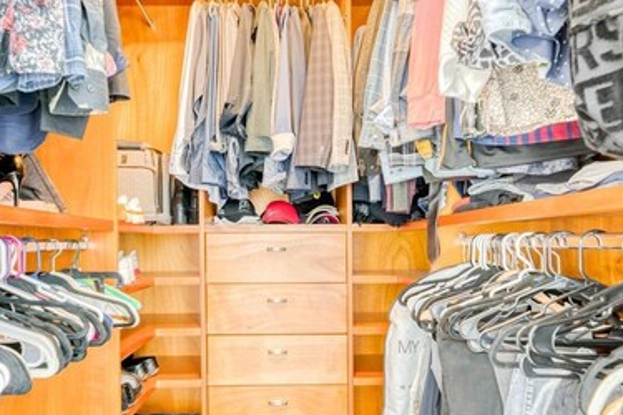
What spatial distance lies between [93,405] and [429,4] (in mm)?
1436

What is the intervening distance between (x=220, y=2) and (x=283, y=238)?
3.49ft

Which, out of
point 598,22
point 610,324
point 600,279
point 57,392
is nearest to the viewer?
point 598,22

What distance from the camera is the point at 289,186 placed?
73.8 inches

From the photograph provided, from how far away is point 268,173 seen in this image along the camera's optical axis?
6.10 ft

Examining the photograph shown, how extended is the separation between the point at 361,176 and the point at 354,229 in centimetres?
22

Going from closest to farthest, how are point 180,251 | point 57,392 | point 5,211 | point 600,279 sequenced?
1. point 5,211
2. point 600,279
3. point 57,392
4. point 180,251

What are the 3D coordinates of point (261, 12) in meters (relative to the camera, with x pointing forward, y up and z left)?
(1.93, 0.76, 0.20)

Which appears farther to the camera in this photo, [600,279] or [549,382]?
[600,279]

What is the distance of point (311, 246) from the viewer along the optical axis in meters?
1.93

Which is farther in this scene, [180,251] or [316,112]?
[180,251]

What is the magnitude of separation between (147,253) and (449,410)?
166cm

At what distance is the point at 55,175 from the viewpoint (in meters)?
1.42

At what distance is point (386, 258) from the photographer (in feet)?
7.50

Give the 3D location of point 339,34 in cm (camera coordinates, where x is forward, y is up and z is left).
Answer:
(191, 66, -10)

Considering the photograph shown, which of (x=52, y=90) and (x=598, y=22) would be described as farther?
(x=52, y=90)

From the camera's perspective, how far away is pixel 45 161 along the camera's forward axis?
1.43 meters

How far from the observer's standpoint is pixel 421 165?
1657 mm

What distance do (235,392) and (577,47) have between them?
1.70m

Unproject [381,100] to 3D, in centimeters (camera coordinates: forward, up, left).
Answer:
(153, 33, -21)

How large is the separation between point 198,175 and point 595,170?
131 cm

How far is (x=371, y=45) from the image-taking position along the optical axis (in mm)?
1795

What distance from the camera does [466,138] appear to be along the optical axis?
112 cm
